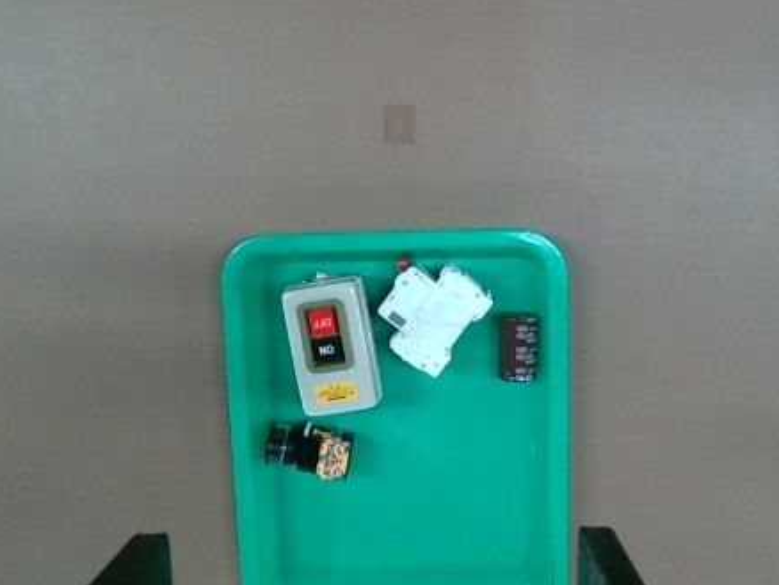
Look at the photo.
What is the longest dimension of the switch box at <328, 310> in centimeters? 10.1
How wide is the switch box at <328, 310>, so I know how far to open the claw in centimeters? 6.0
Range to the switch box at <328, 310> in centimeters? 50.0
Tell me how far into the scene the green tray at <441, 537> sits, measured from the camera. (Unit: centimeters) 57.2
